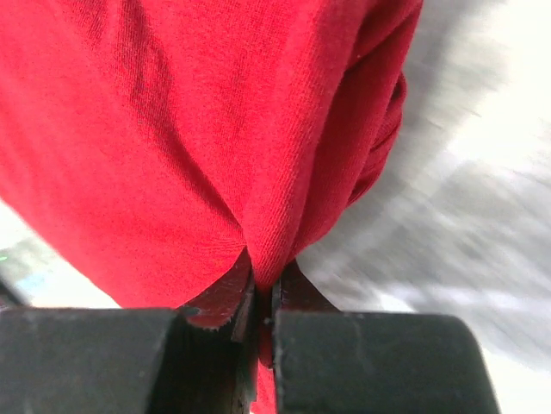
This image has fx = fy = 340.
farther from lens, the point at (517, 192) or the point at (225, 134) = The point at (225, 134).
the point at (134, 34) observed depth = 12.7 centimeters.
distance the point at (134, 34) to the point at (222, 173) = 6.2 centimeters.
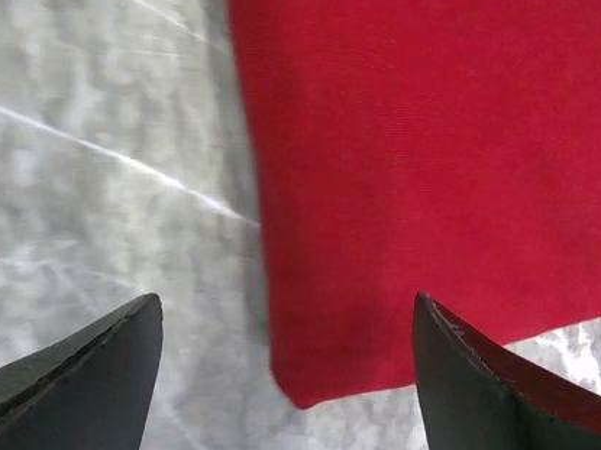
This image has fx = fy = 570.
farther from lens, the point at (12, 125) or the point at (235, 277) = The point at (235, 277).
the point at (74, 207) observed depth = 15.7 centimeters.
distance the point at (96, 424) to the point at (336, 23) = 11.8 centimeters.
